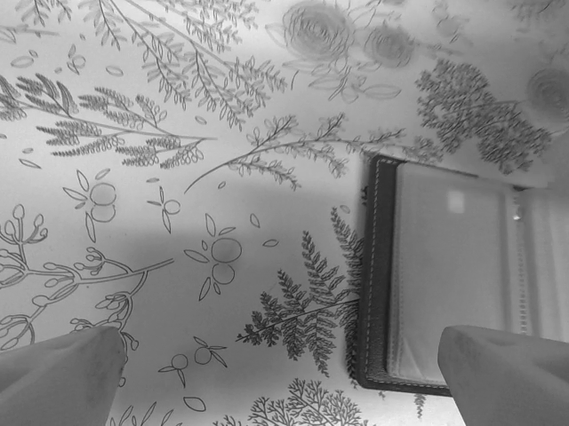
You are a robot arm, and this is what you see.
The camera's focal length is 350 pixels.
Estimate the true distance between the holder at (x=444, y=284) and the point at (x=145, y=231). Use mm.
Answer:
132
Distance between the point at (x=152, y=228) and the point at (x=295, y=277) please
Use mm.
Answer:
65
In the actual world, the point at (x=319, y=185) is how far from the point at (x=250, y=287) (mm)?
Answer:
57
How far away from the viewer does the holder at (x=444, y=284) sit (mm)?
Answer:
152
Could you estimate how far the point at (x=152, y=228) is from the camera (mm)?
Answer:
148
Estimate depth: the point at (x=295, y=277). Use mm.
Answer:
152
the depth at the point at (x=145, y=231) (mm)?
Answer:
147
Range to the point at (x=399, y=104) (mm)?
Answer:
185
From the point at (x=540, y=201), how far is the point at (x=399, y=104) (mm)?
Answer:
89
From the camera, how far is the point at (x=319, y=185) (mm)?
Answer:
165
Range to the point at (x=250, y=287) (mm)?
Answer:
148
